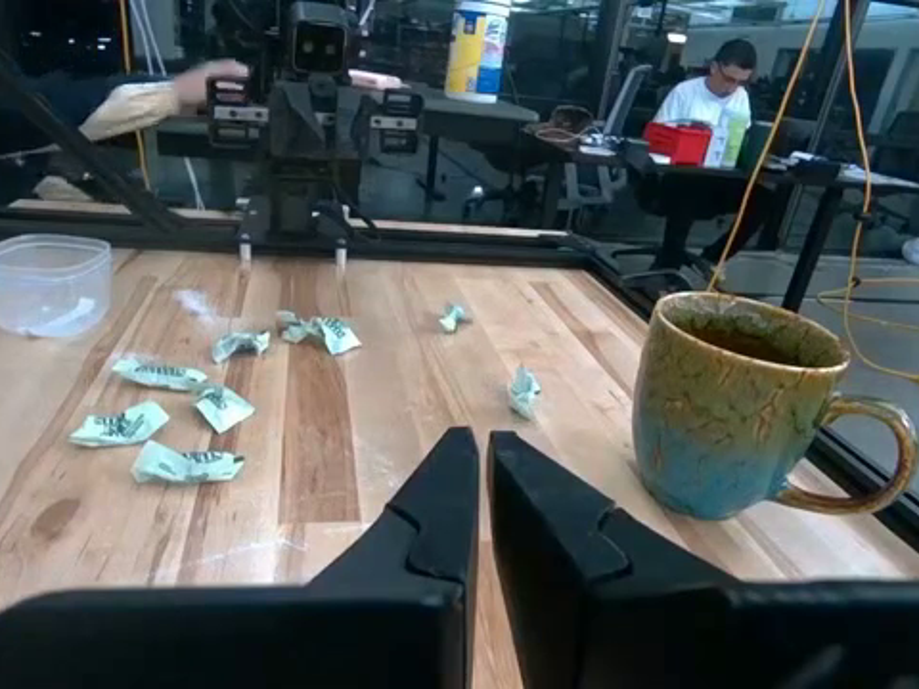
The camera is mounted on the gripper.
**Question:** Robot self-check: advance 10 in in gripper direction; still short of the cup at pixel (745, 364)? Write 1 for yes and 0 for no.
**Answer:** 0

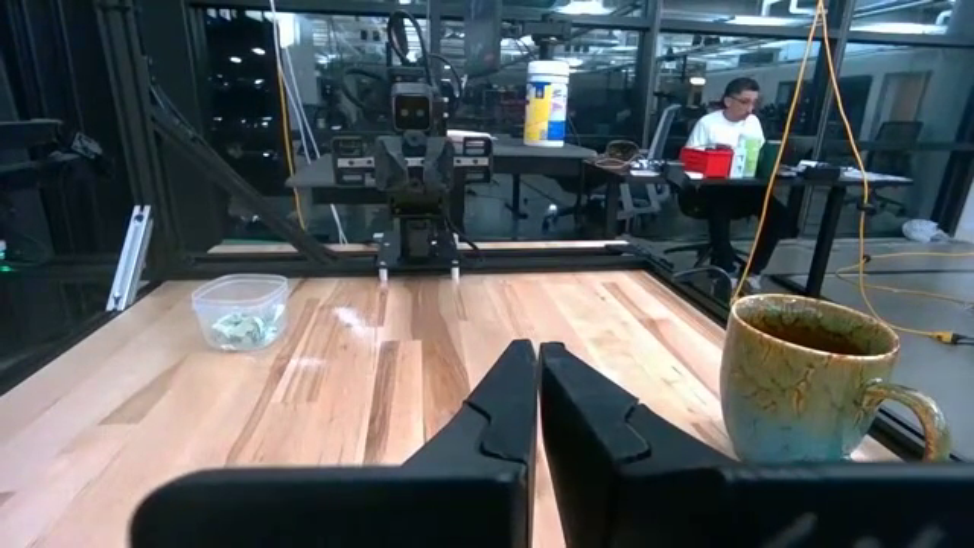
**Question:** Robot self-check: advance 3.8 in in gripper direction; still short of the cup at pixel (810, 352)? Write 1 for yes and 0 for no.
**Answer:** 1

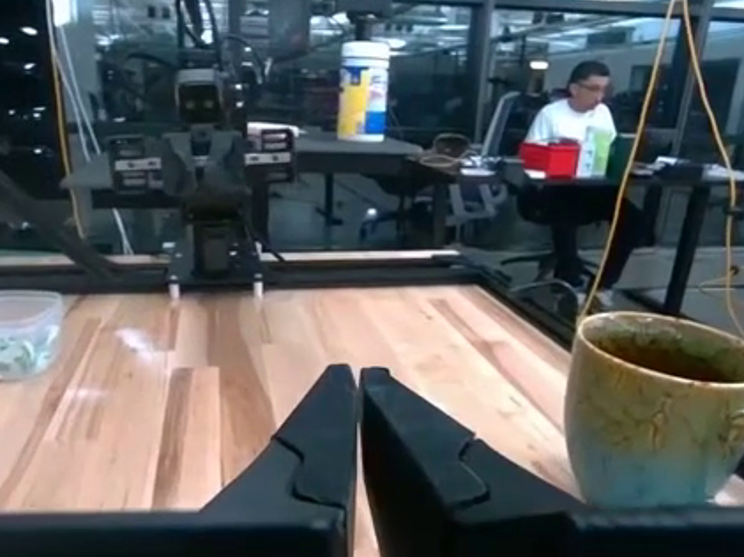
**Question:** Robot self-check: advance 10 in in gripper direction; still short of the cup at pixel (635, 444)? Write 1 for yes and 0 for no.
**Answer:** 0

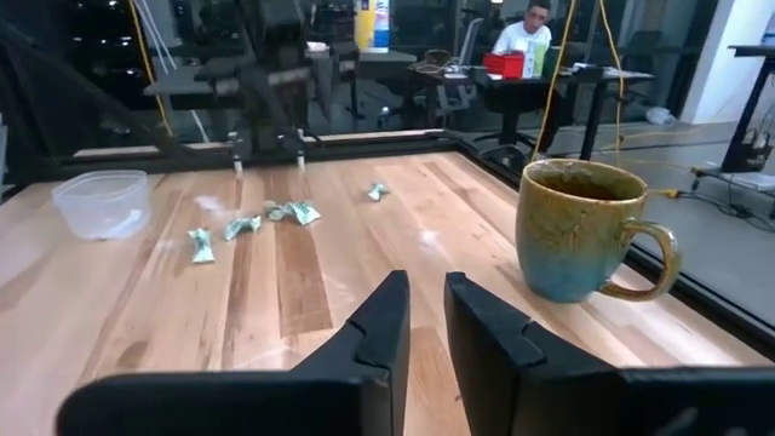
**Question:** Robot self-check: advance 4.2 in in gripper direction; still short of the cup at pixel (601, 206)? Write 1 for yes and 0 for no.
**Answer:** 1

